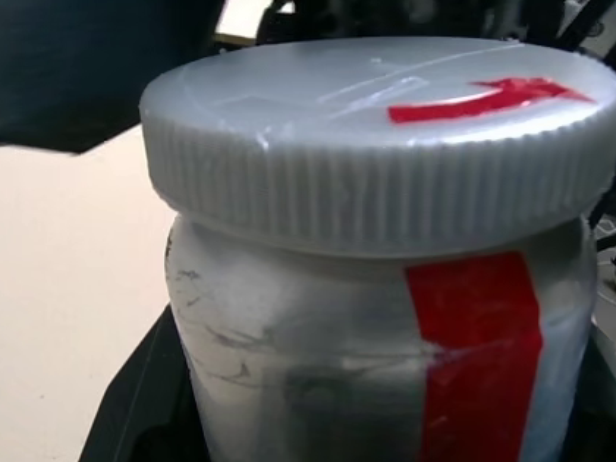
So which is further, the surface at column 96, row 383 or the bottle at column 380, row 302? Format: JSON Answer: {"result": "surface at column 96, row 383"}
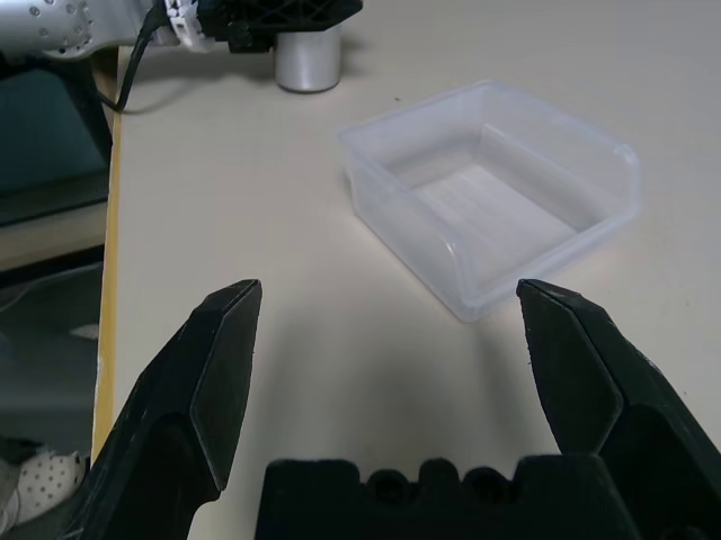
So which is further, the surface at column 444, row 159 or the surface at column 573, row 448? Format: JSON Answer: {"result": "surface at column 444, row 159"}
